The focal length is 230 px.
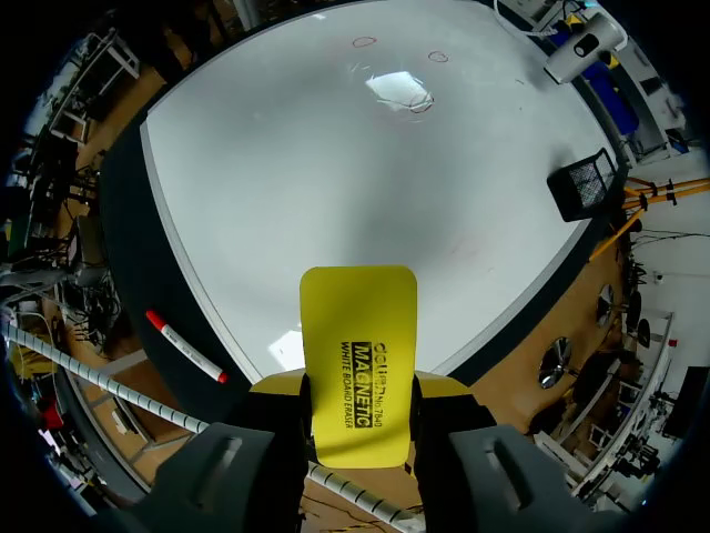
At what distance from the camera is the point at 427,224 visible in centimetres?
22.9

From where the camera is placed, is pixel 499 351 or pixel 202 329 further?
pixel 499 351

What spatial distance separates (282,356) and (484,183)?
0.296 m

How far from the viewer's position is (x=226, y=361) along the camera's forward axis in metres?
0.224

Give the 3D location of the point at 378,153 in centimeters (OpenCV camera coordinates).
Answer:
(1.9, -12.5, 22.5)

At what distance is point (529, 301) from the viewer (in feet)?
0.801

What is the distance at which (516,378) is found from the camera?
257 mm

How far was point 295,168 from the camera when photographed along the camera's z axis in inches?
8.69

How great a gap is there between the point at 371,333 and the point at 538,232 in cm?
28.4

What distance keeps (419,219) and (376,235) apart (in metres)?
0.048

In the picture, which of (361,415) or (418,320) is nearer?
(361,415)

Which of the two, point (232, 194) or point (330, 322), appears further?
point (232, 194)

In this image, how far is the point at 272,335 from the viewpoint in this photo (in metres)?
0.223

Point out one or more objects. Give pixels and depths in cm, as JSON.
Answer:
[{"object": "flat yellow eraser", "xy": [356, 354], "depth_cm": 8.6}]

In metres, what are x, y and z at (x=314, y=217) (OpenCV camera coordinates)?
(-0.046, -0.054, 0.223)

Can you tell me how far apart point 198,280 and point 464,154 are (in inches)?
13.27

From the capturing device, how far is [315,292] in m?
0.088

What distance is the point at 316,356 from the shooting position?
3.41 inches
